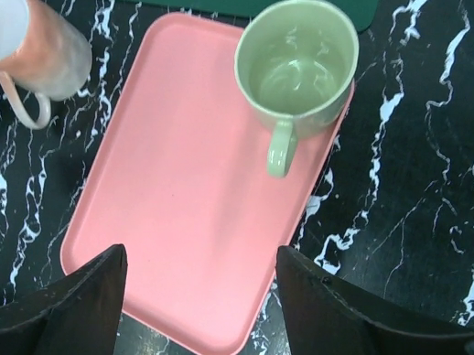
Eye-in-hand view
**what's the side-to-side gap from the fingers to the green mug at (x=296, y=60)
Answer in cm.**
8.5 cm right

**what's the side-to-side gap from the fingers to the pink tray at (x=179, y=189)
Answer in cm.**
2.3 cm left

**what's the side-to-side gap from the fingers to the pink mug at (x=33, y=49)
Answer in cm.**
15.9 cm left

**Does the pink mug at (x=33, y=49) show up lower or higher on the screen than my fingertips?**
higher

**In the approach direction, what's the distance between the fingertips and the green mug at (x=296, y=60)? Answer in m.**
0.229 m

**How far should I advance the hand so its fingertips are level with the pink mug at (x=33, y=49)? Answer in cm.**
24.9 cm

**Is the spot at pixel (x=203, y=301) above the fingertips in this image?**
no

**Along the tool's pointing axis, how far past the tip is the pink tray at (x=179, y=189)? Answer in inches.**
6.6 in

